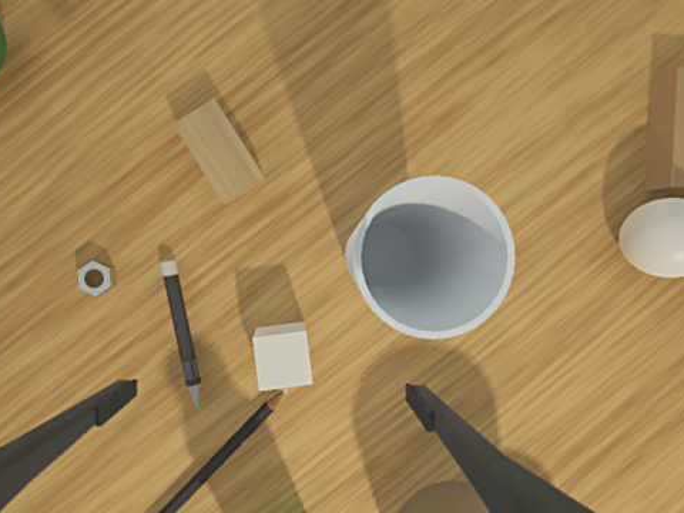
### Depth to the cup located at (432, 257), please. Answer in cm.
24.7

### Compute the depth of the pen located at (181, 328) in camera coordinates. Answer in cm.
25.1

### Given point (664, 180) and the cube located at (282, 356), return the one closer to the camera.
cube located at (282, 356)

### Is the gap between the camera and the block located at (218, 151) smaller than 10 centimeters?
no

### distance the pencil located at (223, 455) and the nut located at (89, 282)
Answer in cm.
13.8

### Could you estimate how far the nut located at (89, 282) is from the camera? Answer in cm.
24.7

